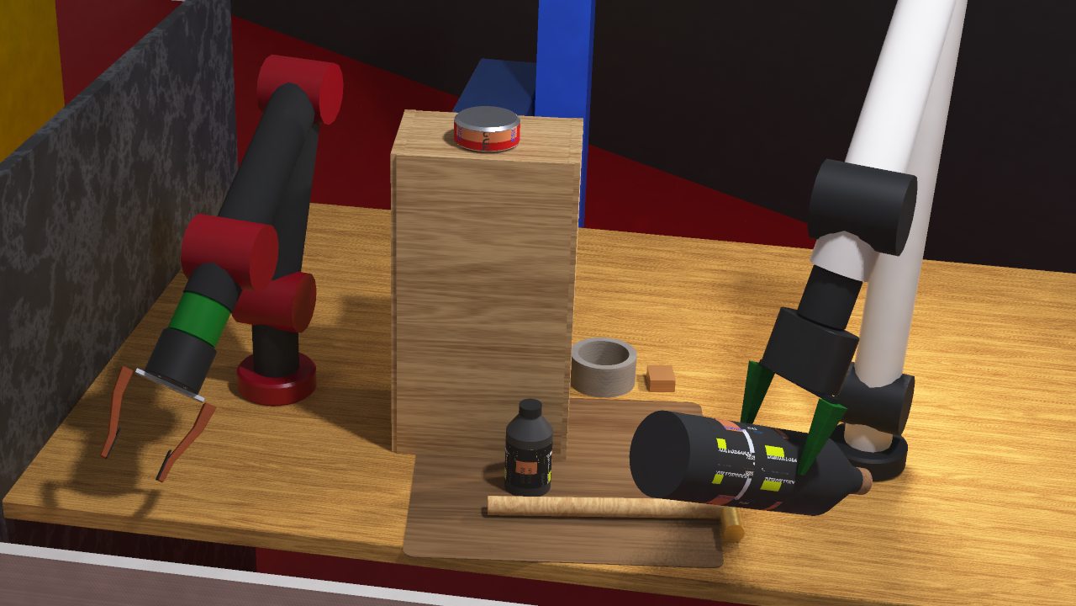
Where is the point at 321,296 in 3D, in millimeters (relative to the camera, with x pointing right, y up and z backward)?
(-350, 10, -2799)

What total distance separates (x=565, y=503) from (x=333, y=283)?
2.515ft

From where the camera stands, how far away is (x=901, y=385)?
231.6 cm

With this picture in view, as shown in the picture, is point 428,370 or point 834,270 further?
point 428,370

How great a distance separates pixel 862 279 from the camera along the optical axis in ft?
5.800

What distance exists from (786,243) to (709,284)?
228.3 cm

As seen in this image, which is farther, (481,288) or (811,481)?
(481,288)

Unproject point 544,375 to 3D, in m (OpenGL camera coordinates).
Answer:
(0.008, -0.097, -2.315)

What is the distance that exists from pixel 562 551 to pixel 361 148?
363.5 cm

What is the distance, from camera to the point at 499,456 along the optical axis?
2.375 m

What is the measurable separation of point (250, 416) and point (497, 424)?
367 mm

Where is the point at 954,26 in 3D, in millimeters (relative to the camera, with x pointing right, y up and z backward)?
(520, 345, -2161)

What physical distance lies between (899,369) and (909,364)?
1.152 feet

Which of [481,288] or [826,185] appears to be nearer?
[826,185]

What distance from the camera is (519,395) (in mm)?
2330

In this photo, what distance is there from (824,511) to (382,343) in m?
0.991

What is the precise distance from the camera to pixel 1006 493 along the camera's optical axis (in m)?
2.345

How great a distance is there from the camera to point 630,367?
2538mm

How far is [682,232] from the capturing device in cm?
516.5

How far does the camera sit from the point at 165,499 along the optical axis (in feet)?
7.417

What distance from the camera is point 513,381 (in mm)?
2322
